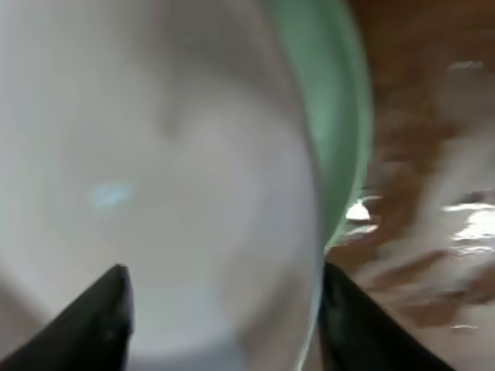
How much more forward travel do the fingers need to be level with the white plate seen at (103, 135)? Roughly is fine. About 10 cm.
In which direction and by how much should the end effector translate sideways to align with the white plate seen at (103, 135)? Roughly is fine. 5 cm left.
